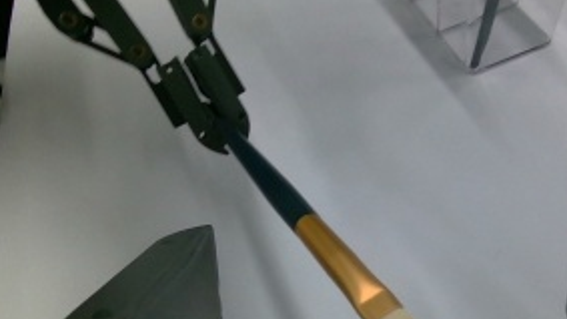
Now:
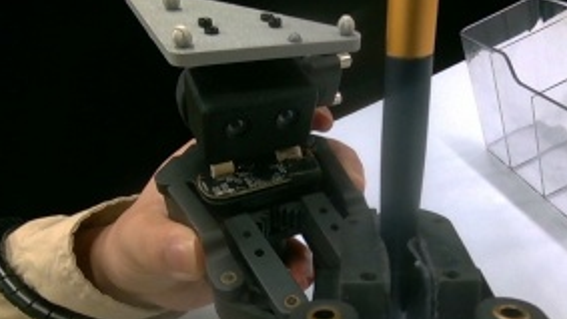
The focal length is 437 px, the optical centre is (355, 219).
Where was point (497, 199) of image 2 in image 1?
[392, 30]
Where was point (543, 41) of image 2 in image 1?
out of view
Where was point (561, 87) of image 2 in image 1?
out of view
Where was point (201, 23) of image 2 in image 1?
moved
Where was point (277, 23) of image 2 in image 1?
moved
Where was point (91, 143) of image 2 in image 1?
out of view
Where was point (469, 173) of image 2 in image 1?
out of view
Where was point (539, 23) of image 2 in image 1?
out of view
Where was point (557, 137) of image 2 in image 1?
out of view
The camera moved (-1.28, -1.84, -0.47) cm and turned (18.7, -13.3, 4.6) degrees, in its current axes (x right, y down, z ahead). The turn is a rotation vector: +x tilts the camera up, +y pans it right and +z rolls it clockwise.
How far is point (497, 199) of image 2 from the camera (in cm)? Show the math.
Same point in image 1: (392, 30)
Lens distortion: small
With the camera's turn undone = (392, 30) rotated by (-18.7, 13.3, -4.6) degrees = (482, 173)
Shift in y = 173 − 199 = -26 px
Pixels from centre = 173 − 219 = -46 px
Depth = (focal length × move down − pixels from centre × move ahead) / shift = (437 × (-1.84) − (-46) × (-0.47)) / (-26) = (-804.08 − 21.62) / (-26) = -825.7 / (-26) = 31.8 cm
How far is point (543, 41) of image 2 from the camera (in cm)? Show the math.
Same point in image 1: out of view, so can't triangulate
Depth ≈ 28.6 cm
